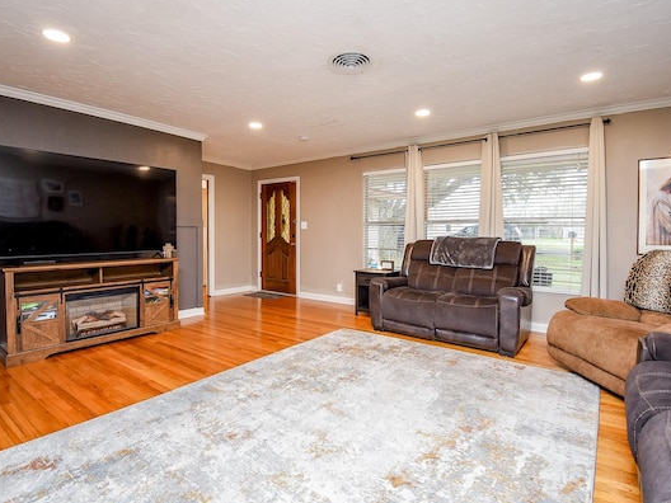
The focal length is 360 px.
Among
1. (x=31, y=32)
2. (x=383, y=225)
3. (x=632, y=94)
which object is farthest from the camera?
(x=383, y=225)

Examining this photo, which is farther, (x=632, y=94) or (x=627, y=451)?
(x=632, y=94)

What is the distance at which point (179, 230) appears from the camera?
463 cm

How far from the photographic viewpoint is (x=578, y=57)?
2.66m

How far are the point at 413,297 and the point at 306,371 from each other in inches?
61.1

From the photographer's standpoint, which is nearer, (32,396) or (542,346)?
(32,396)

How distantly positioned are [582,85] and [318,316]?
150 inches

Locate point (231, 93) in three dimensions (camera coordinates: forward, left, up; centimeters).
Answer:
(334, 97, 149)

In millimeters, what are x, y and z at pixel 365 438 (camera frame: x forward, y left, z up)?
(1956, -160, -1006)

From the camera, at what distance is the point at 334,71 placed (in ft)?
9.49

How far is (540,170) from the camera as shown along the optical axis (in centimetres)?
422

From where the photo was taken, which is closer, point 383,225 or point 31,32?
point 31,32

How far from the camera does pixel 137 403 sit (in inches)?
93.6

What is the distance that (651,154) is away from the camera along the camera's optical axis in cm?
362

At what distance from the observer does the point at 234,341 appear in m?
3.77

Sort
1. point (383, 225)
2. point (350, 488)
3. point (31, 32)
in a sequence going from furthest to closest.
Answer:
point (383, 225)
point (31, 32)
point (350, 488)

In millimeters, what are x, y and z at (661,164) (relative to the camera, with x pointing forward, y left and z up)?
(3572, -3228, 865)

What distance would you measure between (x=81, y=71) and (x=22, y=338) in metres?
2.30

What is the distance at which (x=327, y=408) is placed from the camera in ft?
7.51

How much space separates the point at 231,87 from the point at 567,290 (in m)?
4.14

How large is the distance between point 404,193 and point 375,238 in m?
0.83

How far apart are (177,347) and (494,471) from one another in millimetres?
2968

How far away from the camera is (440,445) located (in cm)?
191
